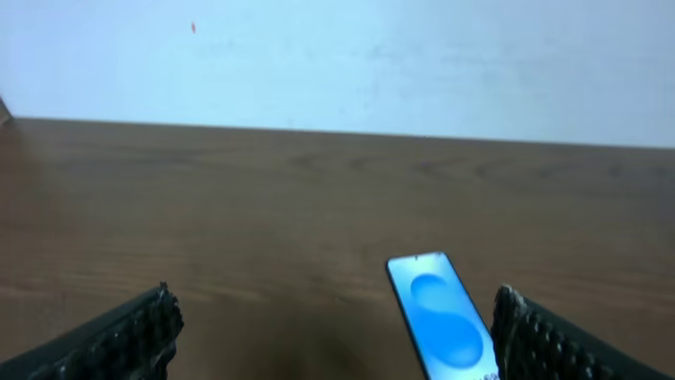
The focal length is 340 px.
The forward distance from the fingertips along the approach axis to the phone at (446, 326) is 16.9 centimetres.
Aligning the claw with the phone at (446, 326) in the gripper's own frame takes 10.4 centimetres to the right and 19.3 centimetres down.
